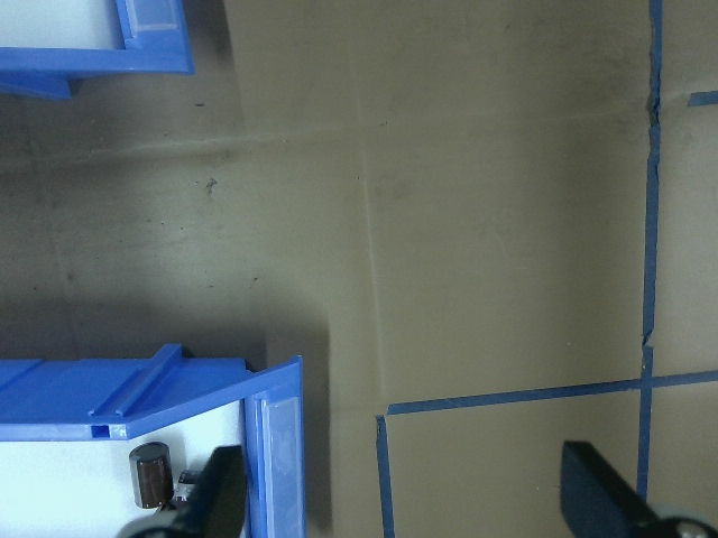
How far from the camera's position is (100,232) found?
0.416 m

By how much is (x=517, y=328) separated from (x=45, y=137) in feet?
1.346

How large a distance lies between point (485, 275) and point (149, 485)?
32.4 cm

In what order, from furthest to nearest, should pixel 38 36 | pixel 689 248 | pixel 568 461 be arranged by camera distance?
pixel 689 248 → pixel 38 36 → pixel 568 461

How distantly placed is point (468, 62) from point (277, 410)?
301 mm

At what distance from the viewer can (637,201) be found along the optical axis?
424 millimetres

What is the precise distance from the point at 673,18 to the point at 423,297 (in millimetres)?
289

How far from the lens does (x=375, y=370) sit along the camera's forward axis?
0.449m

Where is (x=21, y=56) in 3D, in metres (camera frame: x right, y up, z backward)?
(-0.194, 0.120, -0.292)

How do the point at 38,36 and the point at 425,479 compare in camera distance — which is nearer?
the point at 38,36

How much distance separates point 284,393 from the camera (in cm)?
39.0

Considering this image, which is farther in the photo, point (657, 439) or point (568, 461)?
point (657, 439)

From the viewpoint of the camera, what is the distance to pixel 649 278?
43.9 centimetres

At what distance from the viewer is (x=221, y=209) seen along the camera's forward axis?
0.415m

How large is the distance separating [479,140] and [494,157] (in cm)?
1.8

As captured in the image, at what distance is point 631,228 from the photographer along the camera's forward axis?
429 mm

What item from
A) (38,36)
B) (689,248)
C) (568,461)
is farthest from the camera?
(689,248)

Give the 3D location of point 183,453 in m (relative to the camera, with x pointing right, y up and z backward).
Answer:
(-0.149, -0.153, -0.427)

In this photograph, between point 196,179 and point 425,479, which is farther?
point 425,479

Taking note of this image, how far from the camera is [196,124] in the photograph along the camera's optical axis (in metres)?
0.401

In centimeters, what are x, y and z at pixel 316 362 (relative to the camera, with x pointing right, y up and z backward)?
(-4.0, -8.1, -44.6)

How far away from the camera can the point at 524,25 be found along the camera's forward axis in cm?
39.2

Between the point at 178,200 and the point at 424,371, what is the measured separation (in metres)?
0.249
